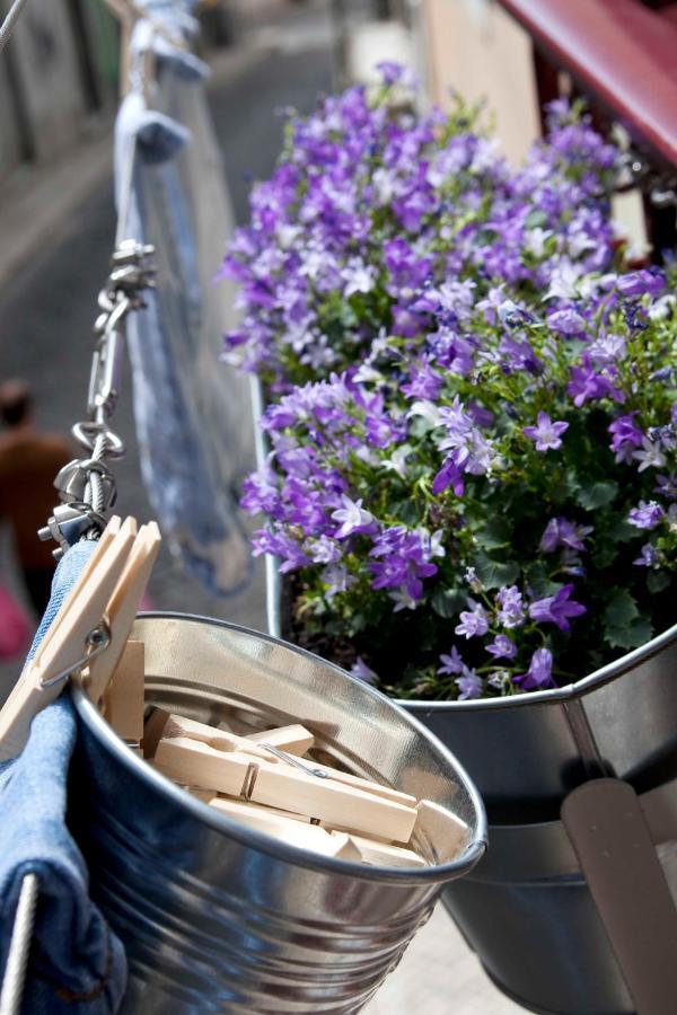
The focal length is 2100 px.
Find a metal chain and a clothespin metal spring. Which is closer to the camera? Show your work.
Metal chain: pixel (100, 406), depth ≈ 68.2 cm
Clothespin metal spring: pixel (90, 654), depth ≈ 50.1 cm
Depths: 50.1 < 68.2
Closer: clothespin metal spring
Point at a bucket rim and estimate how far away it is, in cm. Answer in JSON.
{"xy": [263, 840], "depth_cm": 47.3}
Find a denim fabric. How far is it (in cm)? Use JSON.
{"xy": [183, 316], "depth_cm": 135.5}
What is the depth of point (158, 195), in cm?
131.3
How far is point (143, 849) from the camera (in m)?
0.488
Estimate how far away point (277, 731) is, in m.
0.567
